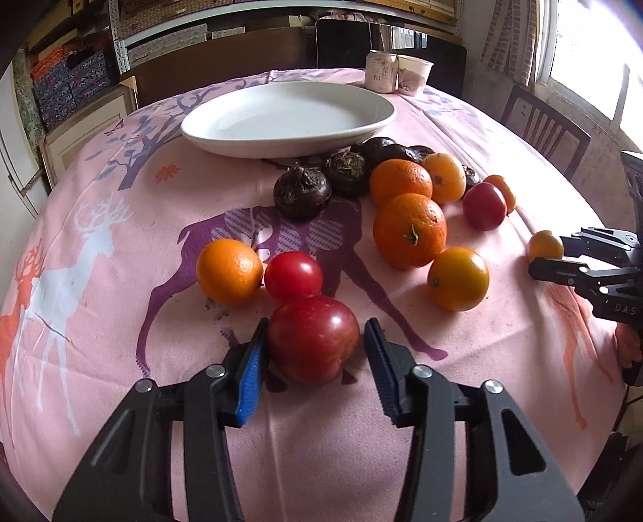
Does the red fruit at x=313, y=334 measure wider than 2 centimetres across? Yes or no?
yes
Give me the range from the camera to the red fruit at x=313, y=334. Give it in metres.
approx. 0.090 metres
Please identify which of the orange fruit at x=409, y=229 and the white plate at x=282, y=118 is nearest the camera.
the orange fruit
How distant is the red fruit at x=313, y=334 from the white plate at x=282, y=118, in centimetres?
approx. 28.6 centimetres
